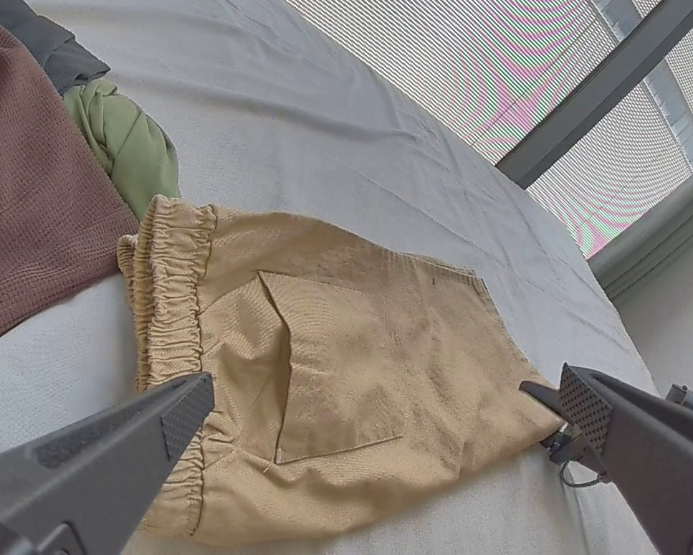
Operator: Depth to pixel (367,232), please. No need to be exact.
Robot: Roughly 0.44 m.
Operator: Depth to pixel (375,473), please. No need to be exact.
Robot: Roughly 0.23 m.
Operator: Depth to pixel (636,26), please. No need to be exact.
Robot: Roughly 0.94 m.
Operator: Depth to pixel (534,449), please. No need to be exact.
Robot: Roughly 0.39 m.
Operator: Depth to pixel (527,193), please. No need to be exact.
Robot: Roughly 1.35 m.
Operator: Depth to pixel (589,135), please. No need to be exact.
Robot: Roughly 1.21 m.
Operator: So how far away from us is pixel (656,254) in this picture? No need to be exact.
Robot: Depth: 1.54 m.
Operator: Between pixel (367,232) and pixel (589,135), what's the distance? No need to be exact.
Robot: Estimated: 1.30 m.
